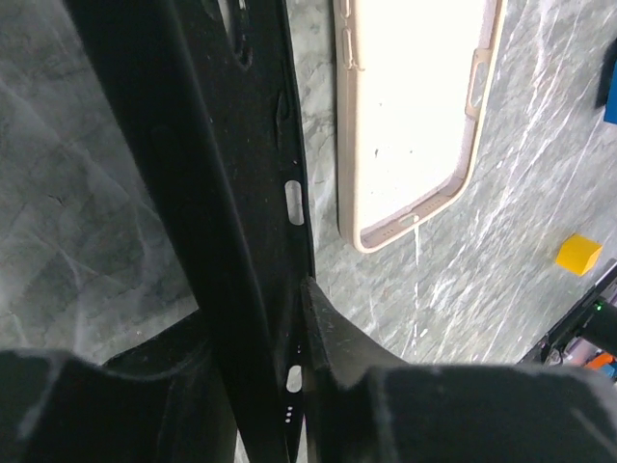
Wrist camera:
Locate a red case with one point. not in the image
At which pixel can you see the held case, and how far away, in centimetres? (213, 193), 6 centimeters
